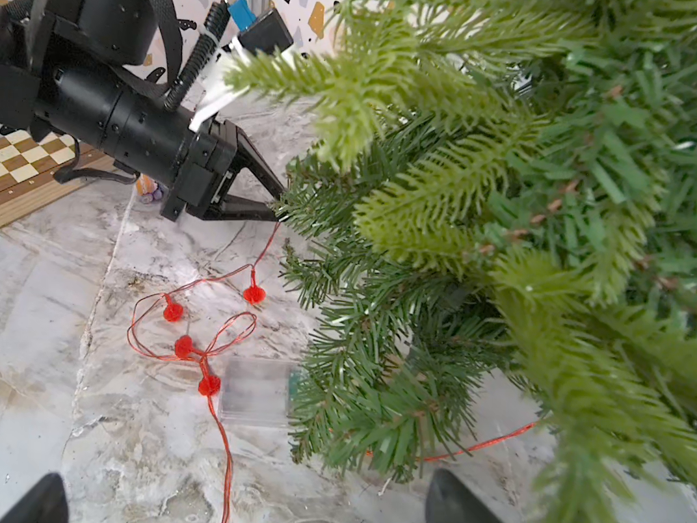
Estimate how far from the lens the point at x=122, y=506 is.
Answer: Its depth is about 30.3 cm.
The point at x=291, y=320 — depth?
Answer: Maybe 44.0 cm.
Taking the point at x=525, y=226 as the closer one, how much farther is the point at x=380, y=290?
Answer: Something like 10.1 cm.
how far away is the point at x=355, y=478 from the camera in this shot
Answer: Its depth is about 36.1 cm.
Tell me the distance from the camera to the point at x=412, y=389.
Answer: Roughly 21.1 cm from the viewpoint.
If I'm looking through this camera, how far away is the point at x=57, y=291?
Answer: It's about 39.7 cm away.
